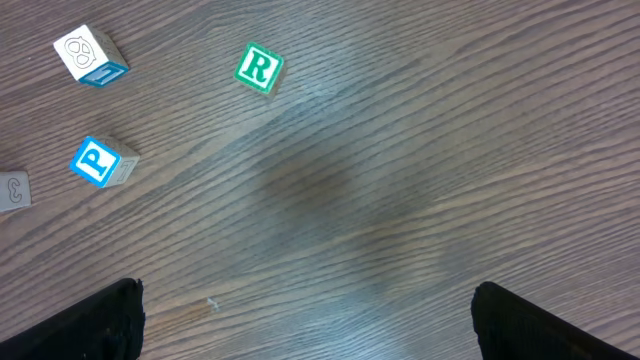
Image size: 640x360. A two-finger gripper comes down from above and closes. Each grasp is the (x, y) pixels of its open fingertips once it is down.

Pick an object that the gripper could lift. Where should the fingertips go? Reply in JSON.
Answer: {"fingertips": [[112, 204], [118, 114]]}

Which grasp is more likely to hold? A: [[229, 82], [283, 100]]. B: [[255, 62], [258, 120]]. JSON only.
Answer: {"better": "A", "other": "finger_hits_object"}

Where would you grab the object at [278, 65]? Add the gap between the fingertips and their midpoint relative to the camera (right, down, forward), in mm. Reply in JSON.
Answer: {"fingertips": [[233, 60], [292, 88]], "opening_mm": 52, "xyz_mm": [-43, -84, 261]}

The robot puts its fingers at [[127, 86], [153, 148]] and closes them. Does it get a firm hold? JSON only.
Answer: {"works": false, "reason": "misses"}

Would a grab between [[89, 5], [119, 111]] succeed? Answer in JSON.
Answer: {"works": true}

